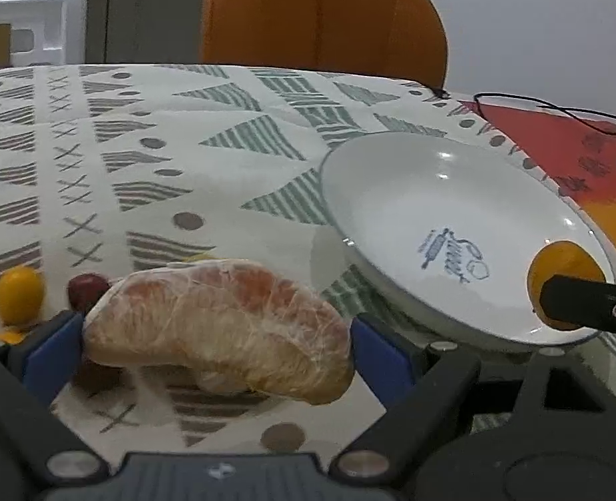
Q: From the camera's point of view, is the white plate near column 411, row 184 or the spot at pixel column 509, row 342 farther away?
A: The white plate near column 411, row 184.
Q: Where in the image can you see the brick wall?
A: I can't spot any brick wall.
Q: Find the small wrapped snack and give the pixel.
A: I can't spot any small wrapped snack.
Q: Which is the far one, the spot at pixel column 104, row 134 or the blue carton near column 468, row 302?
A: This image doesn't seem to have a blue carton in it.
Q: Any idea how far the spot at pixel column 343, row 499 is from the orange chair near column 318, row 4? I need it in millimeters.
A: Roughly 836 millimetres.
Q: Where in the image do you see a peeled pomelo segment, and how far from the camera (in millimeters)?
A: column 218, row 330, 146 millimetres
